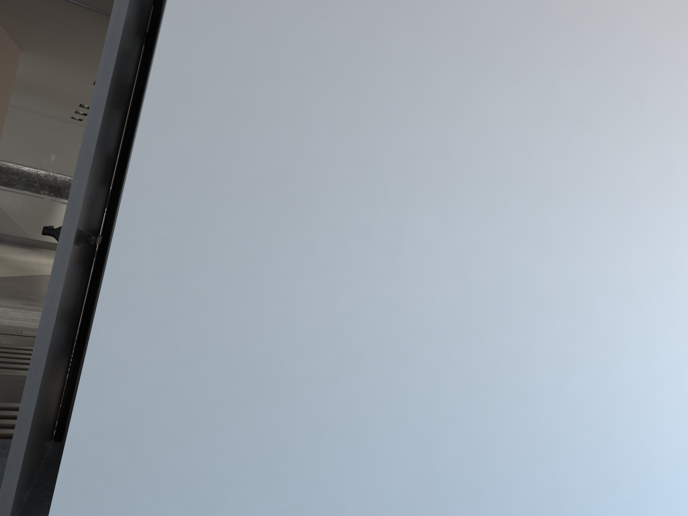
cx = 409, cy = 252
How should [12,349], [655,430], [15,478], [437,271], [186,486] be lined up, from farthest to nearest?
1. [12,349]
2. [655,430]
3. [15,478]
4. [437,271]
5. [186,486]

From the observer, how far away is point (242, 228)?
1.44 m

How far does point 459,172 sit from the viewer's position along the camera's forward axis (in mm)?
1672

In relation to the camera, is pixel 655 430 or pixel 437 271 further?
pixel 655 430

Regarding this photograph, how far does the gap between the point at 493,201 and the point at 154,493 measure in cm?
116

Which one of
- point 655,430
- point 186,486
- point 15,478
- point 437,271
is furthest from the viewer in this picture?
point 655,430

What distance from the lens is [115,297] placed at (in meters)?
1.33

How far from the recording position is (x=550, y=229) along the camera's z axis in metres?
1.81

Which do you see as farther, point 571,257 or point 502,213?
point 571,257

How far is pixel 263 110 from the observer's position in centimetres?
144

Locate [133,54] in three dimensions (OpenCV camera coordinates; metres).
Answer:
(-1.09, -0.78, 2.33)

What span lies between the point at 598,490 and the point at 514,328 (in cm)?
66

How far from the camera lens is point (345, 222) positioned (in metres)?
1.54

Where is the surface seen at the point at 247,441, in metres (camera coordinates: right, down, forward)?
(-0.40, 0.47, 1.47)

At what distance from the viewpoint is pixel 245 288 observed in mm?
1449

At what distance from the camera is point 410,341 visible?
1640 millimetres

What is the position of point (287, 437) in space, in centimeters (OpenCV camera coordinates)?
(-31, 47, 151)

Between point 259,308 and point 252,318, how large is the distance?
0.03 meters

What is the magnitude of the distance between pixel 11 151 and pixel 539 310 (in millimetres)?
12450

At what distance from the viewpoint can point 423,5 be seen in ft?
5.24

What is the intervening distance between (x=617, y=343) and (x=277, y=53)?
1.37 metres

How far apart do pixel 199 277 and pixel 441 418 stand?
779 mm

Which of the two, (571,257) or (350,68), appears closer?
(350,68)
